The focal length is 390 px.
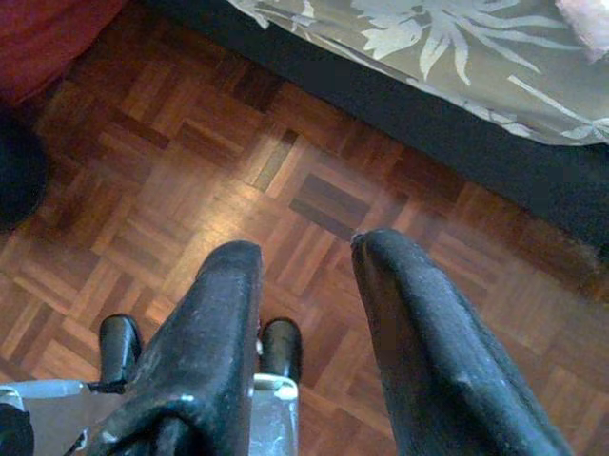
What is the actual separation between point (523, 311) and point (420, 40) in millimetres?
499

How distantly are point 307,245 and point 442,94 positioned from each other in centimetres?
33.7

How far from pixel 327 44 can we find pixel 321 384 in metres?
0.53

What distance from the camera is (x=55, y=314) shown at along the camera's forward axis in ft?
2.32

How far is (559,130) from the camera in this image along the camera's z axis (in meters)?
0.37

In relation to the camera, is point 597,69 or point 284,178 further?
point 284,178

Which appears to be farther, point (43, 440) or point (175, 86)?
point (175, 86)

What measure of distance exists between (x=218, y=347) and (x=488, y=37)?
37.7 cm

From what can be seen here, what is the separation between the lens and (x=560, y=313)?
64.1 cm

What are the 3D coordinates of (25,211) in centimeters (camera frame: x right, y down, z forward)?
(-48.8, -2.7, 67.1)

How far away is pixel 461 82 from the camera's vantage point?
15.20 inches

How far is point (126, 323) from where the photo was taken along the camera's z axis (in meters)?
0.68

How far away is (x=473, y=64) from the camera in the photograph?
361mm

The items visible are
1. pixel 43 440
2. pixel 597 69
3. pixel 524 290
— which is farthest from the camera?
pixel 524 290

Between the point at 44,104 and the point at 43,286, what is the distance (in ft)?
1.13

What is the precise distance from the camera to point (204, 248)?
683mm

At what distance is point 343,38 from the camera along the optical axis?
0.42 metres

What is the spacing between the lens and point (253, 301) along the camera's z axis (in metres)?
0.07

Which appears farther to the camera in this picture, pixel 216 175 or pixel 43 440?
pixel 216 175

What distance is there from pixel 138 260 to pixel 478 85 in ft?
1.98

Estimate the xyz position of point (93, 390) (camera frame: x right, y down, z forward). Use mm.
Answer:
(-233, 184, 428)

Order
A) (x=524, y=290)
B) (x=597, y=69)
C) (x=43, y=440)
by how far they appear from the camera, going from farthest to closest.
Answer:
(x=524, y=290) → (x=43, y=440) → (x=597, y=69)

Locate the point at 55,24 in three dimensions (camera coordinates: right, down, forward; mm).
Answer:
(-410, -337, 633)
